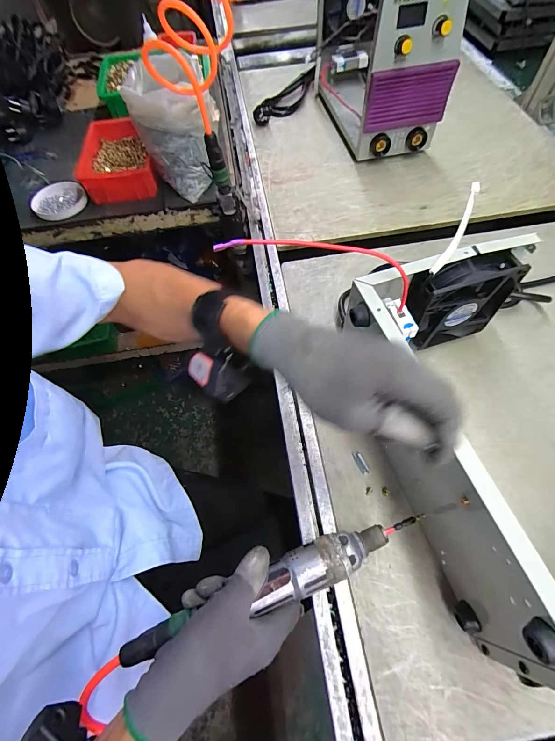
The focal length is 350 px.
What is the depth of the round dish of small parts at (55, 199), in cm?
67.3
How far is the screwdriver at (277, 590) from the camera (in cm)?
32.6
